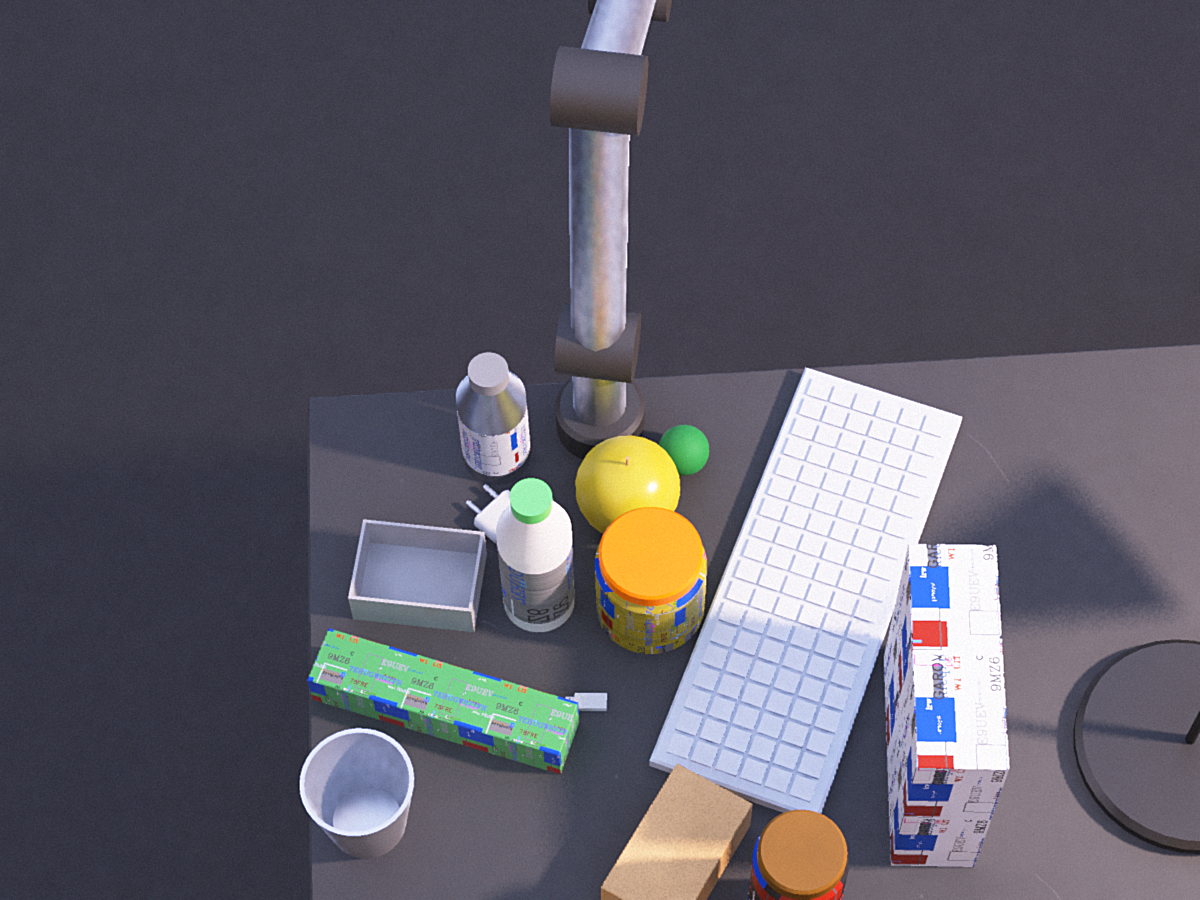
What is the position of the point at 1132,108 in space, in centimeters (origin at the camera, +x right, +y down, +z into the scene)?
(65.0, -41.7, 302.1)

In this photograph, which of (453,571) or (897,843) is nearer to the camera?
(897,843)

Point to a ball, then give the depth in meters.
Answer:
[686, 448], 1.912 meters

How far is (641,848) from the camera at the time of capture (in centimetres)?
174.8

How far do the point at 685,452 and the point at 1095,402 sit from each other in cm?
33.6

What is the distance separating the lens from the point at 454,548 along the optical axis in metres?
1.906

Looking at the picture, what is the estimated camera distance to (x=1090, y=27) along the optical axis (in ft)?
10.113

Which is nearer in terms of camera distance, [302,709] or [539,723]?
[539,723]

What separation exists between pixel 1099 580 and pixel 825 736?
255 mm

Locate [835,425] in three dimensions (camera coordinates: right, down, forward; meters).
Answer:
(0.185, -0.019, 1.945)

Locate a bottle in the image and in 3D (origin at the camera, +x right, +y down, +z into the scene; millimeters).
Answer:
(535, 558), at (-46, 78, 1775)

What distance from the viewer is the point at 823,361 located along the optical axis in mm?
2854

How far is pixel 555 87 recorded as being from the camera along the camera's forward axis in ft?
5.286

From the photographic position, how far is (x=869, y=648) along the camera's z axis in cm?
185.5

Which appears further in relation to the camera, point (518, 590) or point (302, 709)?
point (302, 709)

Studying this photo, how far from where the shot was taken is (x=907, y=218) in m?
2.948

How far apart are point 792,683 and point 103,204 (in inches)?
56.41

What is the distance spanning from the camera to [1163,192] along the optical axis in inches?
116.57

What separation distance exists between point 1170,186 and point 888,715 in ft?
4.389
